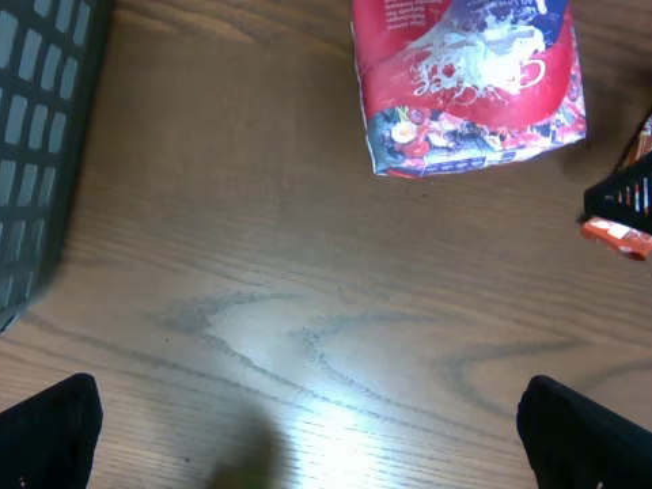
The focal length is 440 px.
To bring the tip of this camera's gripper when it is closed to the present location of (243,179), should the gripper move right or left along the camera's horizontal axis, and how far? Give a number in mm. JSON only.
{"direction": "left", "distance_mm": 58}

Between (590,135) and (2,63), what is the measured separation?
375mm

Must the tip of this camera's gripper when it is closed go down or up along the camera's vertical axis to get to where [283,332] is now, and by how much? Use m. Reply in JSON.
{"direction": "down", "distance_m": 0.034}

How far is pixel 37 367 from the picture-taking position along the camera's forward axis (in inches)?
13.60

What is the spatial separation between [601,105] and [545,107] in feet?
0.29

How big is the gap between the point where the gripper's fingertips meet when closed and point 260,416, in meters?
0.27

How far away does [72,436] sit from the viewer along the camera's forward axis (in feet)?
0.29

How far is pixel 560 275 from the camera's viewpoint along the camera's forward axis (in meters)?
0.34

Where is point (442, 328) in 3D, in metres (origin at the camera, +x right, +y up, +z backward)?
(0.088, -0.063, -0.339)

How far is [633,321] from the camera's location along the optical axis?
337mm

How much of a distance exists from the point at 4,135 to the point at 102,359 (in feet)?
0.62

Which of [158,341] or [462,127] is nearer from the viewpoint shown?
[462,127]

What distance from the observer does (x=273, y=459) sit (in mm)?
347

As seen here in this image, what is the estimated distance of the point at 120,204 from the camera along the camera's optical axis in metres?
0.34

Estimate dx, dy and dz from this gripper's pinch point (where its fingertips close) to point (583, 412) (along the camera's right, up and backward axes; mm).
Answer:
(50, 5, 17)

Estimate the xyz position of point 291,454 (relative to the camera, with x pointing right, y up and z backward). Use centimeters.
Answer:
(-2.8, -16.6, -34.7)

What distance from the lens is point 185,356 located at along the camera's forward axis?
0.34 metres

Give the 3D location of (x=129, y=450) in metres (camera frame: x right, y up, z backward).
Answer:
(-0.160, -0.167, -0.349)

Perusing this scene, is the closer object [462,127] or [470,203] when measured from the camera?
[462,127]

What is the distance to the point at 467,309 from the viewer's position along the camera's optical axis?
0.34 meters

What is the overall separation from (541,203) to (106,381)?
36.4cm

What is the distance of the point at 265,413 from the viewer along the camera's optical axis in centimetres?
34.5

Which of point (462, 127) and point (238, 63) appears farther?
point (238, 63)

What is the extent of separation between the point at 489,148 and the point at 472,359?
0.16m

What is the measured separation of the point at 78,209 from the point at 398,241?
251mm
